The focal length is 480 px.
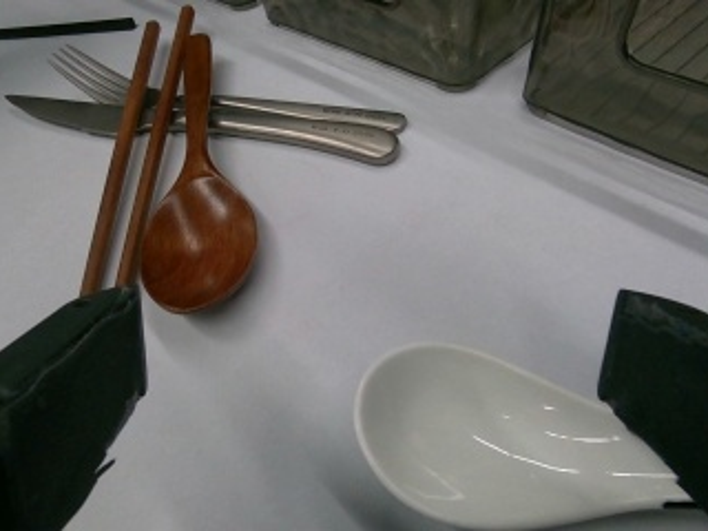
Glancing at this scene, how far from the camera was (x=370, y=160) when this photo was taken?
0.640 feet

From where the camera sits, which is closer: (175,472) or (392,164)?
(175,472)

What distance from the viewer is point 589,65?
17.4 cm

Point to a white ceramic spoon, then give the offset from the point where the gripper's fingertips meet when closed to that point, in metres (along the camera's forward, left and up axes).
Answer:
[507, 441], offset (0.006, -0.036, -0.036)

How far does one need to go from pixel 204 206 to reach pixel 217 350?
0.175 feet

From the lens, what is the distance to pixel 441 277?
15.8 centimetres

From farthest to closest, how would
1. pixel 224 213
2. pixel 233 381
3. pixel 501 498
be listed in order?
pixel 224 213
pixel 233 381
pixel 501 498

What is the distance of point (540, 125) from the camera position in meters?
0.200

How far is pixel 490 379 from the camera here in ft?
0.407

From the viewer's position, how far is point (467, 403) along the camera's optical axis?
0.122 meters

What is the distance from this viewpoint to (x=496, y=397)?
123mm

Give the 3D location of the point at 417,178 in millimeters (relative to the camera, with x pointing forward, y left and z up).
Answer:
(189, -24, 34)

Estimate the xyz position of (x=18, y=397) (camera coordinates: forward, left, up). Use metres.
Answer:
(0.050, 0.037, -0.014)

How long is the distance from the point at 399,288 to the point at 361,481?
6.0 cm

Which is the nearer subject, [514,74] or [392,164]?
[392,164]

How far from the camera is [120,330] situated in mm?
70

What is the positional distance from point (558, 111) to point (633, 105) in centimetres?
2.9

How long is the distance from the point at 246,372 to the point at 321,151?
10.4 cm
